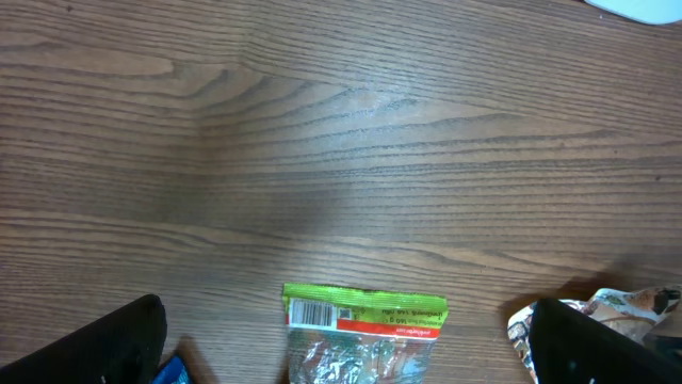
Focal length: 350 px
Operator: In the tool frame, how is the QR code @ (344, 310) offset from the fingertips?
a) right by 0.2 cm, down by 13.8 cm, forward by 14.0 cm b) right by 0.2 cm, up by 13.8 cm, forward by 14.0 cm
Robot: a
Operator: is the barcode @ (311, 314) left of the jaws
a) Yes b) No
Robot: a
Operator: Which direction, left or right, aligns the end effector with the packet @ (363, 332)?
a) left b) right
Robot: b
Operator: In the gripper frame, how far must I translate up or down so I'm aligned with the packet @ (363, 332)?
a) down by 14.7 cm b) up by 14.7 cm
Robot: a
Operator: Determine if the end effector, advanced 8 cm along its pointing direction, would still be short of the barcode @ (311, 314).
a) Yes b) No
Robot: a
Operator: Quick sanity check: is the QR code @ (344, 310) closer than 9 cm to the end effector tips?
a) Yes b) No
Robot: b
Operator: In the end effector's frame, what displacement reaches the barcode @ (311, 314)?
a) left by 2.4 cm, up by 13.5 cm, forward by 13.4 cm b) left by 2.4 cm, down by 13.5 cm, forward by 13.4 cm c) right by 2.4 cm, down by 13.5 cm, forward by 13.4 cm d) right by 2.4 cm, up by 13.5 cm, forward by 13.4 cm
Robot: b
